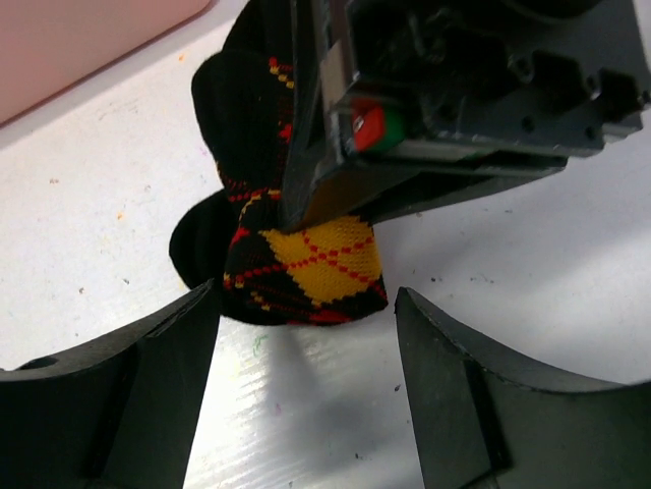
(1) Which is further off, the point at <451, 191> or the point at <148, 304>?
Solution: the point at <148, 304>
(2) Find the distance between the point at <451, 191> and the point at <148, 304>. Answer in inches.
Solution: 6.3 in
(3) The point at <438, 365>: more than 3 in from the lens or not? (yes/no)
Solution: yes
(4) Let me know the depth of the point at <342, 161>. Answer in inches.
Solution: 2.9 in
